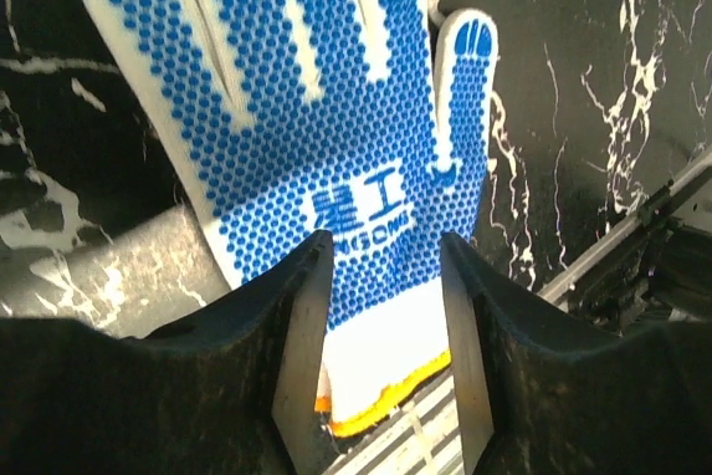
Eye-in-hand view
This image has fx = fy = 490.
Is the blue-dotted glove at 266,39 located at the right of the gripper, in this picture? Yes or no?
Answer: no
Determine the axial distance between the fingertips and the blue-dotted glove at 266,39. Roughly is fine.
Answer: 5cm
